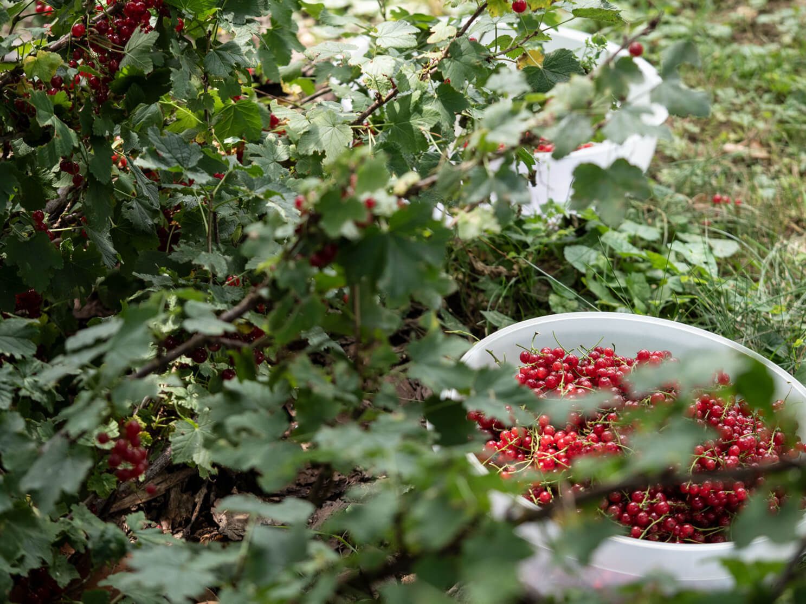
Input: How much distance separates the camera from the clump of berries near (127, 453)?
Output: 95.5 centimetres
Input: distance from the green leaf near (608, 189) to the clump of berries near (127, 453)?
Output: 49.9 centimetres
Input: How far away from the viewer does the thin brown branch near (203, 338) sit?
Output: 93.3 centimetres
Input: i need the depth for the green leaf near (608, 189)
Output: 89.5 centimetres
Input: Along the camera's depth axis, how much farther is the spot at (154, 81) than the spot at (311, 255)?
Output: 33.0 centimetres
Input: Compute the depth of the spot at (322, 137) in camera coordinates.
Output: 128.9 centimetres
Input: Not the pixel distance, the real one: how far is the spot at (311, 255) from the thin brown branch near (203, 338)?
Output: 13.7 centimetres
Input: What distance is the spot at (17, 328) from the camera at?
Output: 103.3 centimetres
